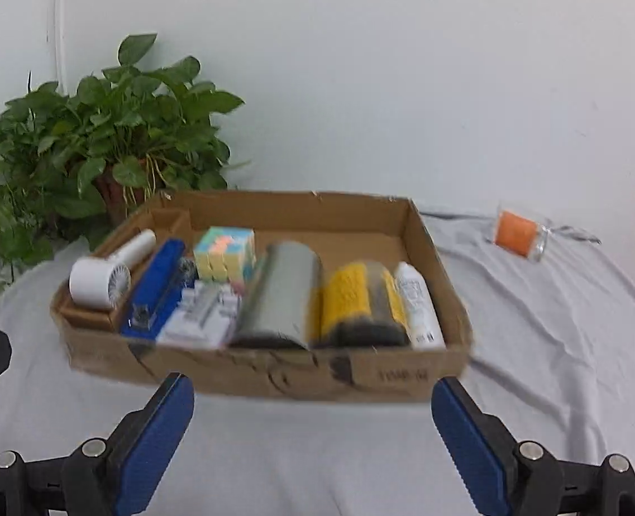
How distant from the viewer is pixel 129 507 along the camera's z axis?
0.052 m

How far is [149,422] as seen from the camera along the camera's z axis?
73mm

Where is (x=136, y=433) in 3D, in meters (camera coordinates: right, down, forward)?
(-0.044, 0.043, 0.068)

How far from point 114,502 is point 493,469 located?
0.278ft

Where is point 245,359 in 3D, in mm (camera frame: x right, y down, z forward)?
(-52, 73, 237)

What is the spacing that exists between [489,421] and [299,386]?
188 mm

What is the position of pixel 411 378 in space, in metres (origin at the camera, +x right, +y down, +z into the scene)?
(0.072, 0.090, 0.242)

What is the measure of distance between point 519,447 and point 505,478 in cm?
1.1

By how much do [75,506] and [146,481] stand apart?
0.075 ft

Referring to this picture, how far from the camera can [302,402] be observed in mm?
249

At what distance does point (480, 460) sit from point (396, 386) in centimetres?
18.5

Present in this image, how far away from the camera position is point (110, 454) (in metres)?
0.059

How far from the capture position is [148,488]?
0.062 meters

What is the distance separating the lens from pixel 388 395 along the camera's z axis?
24.8 cm

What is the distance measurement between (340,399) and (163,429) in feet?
0.631

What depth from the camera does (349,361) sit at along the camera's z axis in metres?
0.236

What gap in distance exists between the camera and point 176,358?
0.239 m

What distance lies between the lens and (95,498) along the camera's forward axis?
0.146 ft
